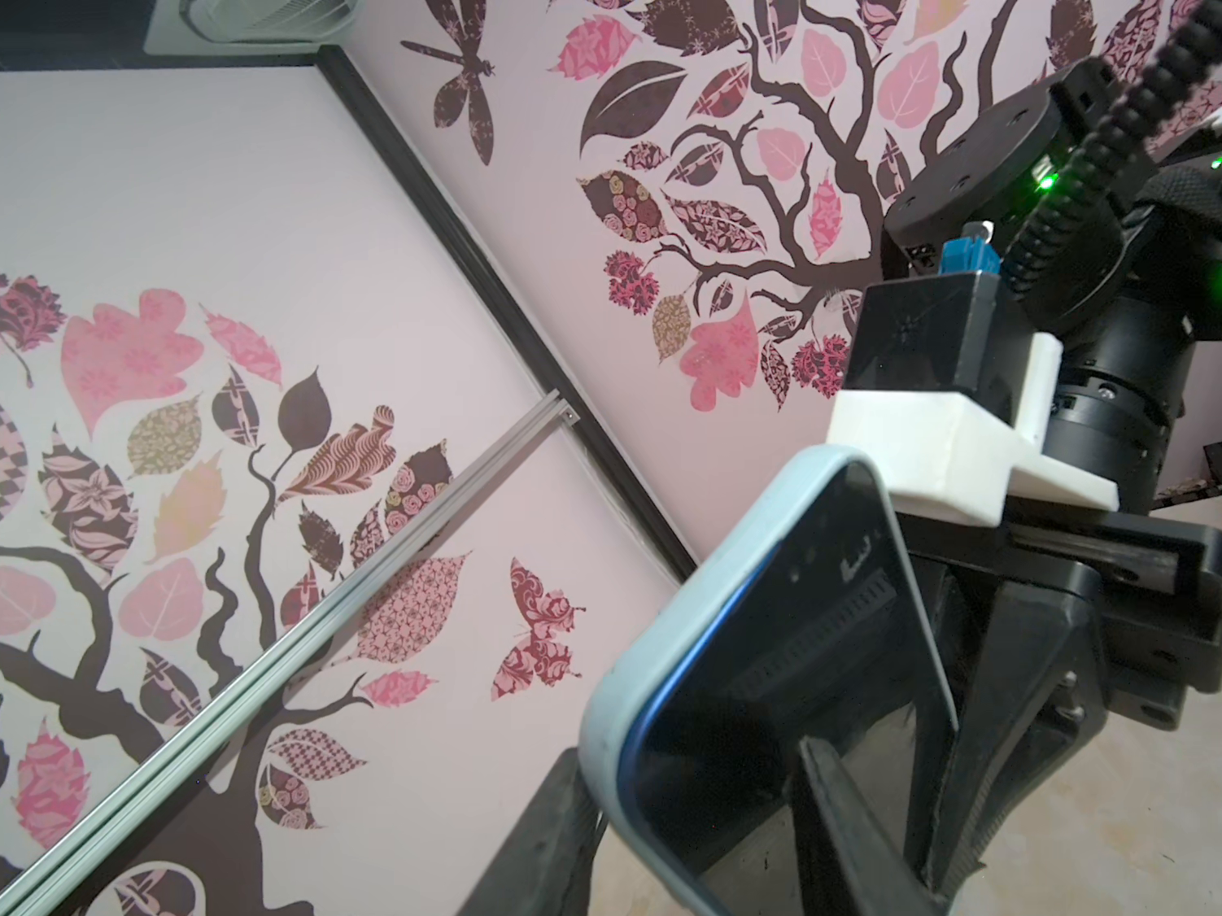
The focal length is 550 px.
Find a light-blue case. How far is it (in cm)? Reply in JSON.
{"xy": [651, 659], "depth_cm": 8.0}
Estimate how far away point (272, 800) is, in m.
0.504
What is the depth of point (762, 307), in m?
0.714
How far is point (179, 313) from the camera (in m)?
0.544
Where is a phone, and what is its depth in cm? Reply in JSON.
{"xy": [787, 648], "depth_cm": 9.4}
